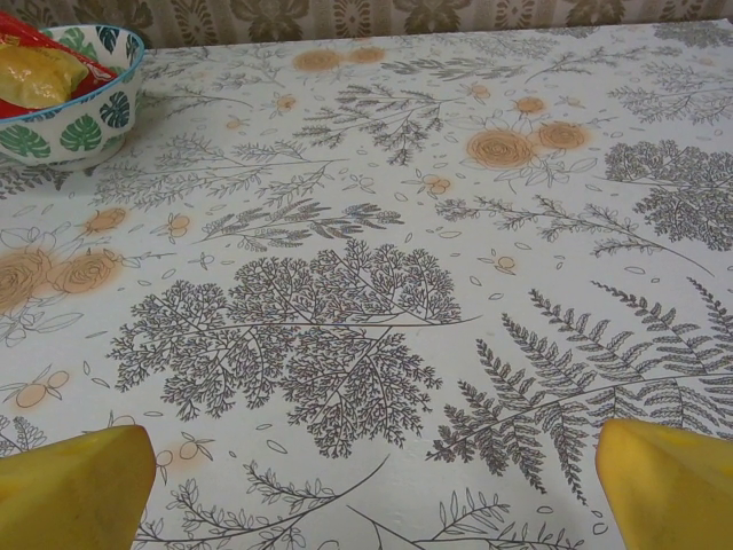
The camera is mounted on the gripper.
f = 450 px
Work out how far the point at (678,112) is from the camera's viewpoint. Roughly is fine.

29 cm

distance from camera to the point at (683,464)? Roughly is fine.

7 cm

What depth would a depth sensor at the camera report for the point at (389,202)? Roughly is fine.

25 cm

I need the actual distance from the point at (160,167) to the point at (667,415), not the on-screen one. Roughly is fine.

30 cm

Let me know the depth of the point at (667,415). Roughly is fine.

16 cm

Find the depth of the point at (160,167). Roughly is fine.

28 cm

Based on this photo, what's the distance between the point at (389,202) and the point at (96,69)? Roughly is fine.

22 cm

